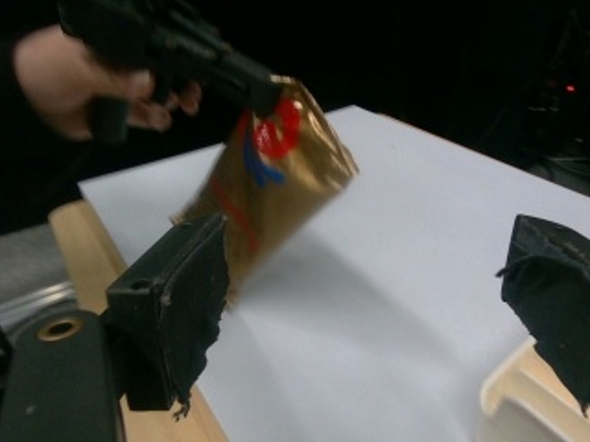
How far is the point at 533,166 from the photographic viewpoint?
1.780 metres

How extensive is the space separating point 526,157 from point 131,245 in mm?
1804

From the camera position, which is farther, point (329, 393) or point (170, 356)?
point (329, 393)

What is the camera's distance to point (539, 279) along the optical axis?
0.083 m

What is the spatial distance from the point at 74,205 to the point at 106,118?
0.311m

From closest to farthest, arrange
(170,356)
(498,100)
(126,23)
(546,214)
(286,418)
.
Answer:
1. (170,356)
2. (126,23)
3. (286,418)
4. (546,214)
5. (498,100)

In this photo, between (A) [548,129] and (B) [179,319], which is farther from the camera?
(A) [548,129]

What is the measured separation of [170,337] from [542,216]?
493 millimetres

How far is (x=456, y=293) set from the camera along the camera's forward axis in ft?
1.179

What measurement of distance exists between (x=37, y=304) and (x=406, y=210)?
1.245m

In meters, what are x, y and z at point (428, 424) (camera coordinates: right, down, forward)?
(0.090, 0.138, 0.263)

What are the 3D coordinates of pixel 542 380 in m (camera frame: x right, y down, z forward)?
(0.151, 0.098, 0.233)

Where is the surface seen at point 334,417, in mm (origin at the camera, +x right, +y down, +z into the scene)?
(28, 135, 274)

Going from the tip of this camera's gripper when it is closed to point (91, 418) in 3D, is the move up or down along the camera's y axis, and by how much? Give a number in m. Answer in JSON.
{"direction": "down", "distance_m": 0.017}

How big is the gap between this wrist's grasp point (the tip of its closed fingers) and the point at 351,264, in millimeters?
296

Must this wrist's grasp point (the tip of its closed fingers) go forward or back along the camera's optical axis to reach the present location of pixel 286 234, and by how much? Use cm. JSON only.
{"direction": "forward", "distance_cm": 16.4}

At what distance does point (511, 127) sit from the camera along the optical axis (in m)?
1.546

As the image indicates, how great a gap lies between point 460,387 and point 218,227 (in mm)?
265

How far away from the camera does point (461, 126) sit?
1.593 m

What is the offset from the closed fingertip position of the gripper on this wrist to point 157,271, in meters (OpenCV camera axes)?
(-0.041, 0.002, -0.041)

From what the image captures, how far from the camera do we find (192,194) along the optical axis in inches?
21.03

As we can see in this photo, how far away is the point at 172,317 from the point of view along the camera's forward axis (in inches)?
2.79

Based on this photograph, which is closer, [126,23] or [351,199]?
[126,23]

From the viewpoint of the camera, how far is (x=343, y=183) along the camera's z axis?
0.237m

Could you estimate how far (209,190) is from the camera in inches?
12.66

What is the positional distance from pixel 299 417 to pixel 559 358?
0.231 meters

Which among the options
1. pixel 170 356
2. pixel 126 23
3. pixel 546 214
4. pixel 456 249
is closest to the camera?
pixel 170 356
